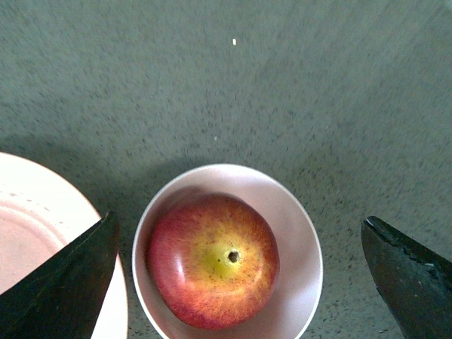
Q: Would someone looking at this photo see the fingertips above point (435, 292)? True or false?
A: true
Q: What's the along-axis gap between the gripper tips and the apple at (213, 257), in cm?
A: 3.1
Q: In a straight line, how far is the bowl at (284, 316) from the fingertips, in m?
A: 0.113
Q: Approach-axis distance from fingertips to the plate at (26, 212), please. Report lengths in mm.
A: 86
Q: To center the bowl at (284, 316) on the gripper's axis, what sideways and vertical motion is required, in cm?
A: 3.7 right, 10.2 down
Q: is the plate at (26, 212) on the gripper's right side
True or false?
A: false
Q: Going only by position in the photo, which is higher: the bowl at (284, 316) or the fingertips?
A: the fingertips
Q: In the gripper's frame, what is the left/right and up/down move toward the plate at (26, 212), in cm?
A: 13.7 left, 6.6 down
